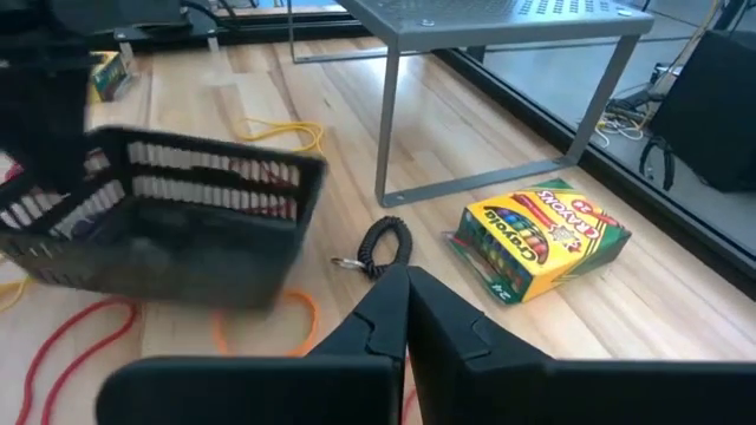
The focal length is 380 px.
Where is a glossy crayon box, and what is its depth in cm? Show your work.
Pixel: (545, 235)
Edges: (522, 190), (564, 281)
Size in pixels = √((564 − 522)² + (281 − 190)²) = 100 px
True size ≈ 7.4 cm
Distance = focal length × true size ÷ size in pixels = 380 × 7.4 ÷ 100 = 28.1 cm
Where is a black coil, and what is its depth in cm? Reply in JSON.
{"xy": [390, 223], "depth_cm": 28.7}
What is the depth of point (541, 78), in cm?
275.5
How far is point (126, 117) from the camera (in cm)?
38.5
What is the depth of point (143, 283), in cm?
19.4
